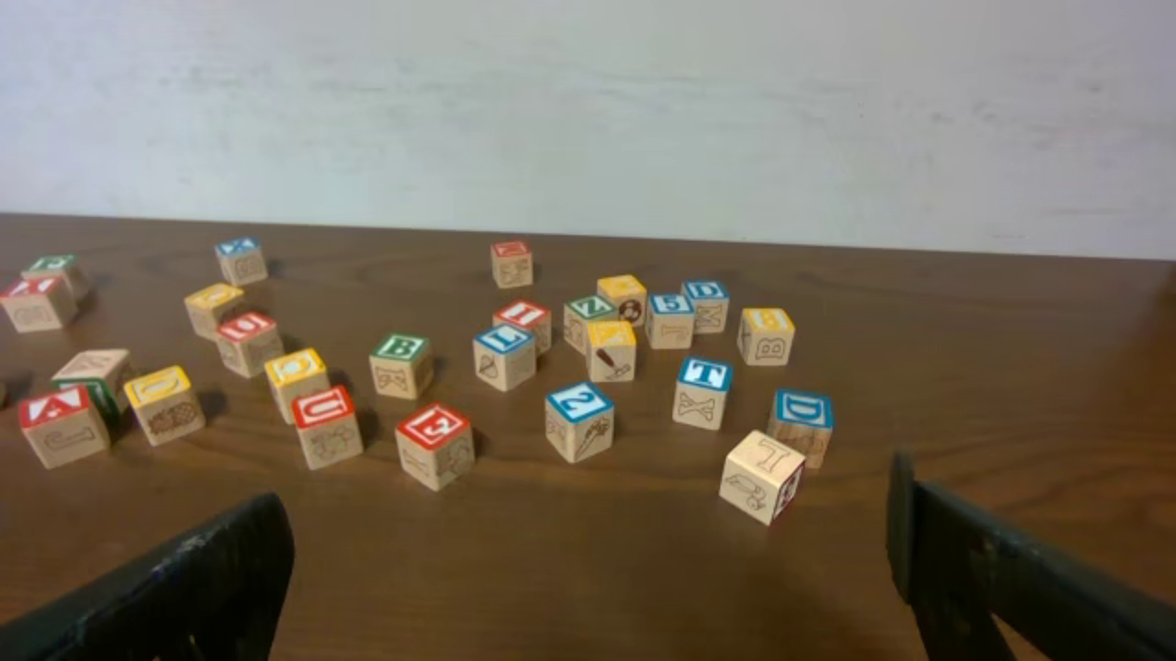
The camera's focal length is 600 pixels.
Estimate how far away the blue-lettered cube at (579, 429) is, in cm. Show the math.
Real span ≈ 4.3 cm
Opposite edges: (579, 384), (579, 459)
Span in pixels = 459 - 384 = 75 px
Distance from the camera = focal length · real span / span in pixels = 600 · 4.3 / 75 = 34.4 cm
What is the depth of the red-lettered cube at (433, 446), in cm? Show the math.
Real span ≈ 4.4 cm
Opposite edges: (403, 467), (469, 423)
Span in pixels = √((469 - 403)² + (467 - 423)²) = 79 px
Distance from the camera = focal length · real span / span in pixels = 600 · 4.4 / 79 = 33.4 cm
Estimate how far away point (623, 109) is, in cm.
55.7
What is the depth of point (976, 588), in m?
0.076
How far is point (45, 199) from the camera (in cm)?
63.7
